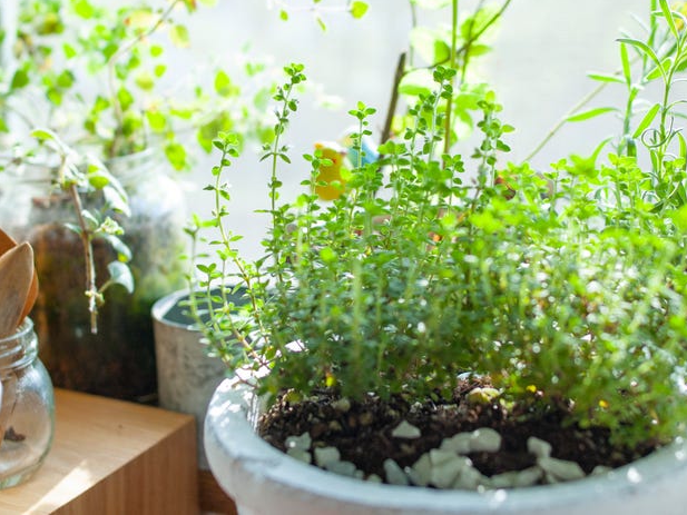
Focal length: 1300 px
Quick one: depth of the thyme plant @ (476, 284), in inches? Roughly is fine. 26
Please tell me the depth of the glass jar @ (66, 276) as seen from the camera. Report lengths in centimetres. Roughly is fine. 88
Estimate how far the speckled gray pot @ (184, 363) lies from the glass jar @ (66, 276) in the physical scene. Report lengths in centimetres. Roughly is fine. 10
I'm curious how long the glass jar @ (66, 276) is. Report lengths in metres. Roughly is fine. 0.16
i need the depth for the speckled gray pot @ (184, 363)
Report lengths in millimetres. 878
